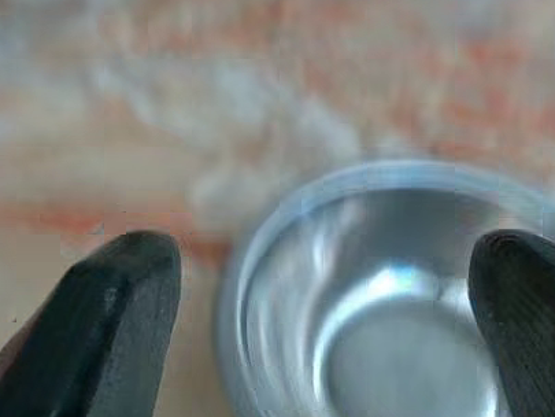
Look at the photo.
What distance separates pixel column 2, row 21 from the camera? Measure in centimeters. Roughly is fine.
36 centimetres
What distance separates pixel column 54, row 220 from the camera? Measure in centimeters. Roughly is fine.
24 centimetres
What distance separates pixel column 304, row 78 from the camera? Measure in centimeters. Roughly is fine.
32 centimetres
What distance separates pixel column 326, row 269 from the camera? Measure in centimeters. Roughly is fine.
21 centimetres
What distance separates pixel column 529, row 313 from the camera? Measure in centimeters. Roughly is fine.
8 centimetres
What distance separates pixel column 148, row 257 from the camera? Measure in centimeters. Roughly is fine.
8 centimetres
